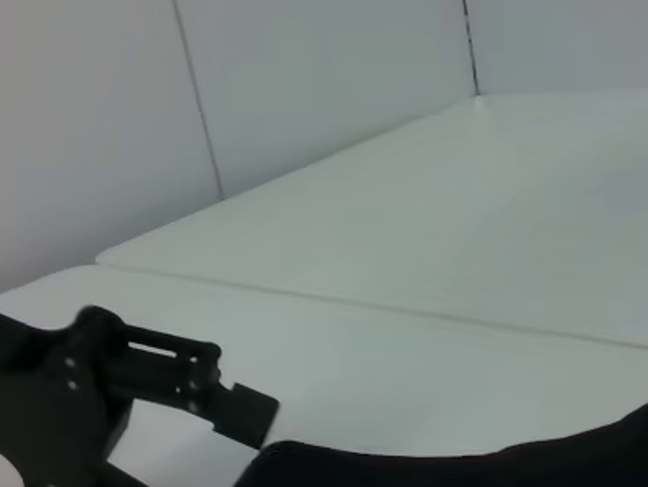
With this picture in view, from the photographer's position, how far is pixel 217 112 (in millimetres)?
1024

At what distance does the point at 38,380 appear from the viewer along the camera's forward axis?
0.364 m

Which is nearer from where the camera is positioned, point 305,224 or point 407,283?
point 407,283

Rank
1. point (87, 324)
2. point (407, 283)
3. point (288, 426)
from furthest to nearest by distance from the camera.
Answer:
point (407, 283) > point (288, 426) > point (87, 324)

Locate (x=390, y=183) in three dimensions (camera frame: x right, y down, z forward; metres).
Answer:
(0.064, -0.057, 0.950)

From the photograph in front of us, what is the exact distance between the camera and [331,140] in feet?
3.689

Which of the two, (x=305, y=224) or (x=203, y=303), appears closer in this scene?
(x=203, y=303)

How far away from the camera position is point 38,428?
1.218 ft

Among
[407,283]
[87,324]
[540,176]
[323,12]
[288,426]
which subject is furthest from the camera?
[323,12]

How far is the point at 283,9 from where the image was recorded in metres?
1.056

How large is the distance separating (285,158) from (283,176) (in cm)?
2.5

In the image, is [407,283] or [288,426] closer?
[288,426]

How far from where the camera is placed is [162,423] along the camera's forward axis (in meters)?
0.536

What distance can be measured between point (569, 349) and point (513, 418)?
0.245 ft

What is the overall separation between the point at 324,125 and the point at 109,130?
0.263m

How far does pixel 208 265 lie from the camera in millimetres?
810

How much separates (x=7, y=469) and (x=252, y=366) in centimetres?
14.4

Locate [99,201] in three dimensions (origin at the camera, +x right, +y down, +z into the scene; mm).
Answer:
(-214, -40, 956)

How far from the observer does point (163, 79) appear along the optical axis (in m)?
0.980

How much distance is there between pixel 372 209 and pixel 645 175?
0.229 m

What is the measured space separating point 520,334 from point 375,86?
64.7 centimetres

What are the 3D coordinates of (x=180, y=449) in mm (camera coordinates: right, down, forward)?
(-72, 104, 502)

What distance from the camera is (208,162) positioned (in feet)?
3.363
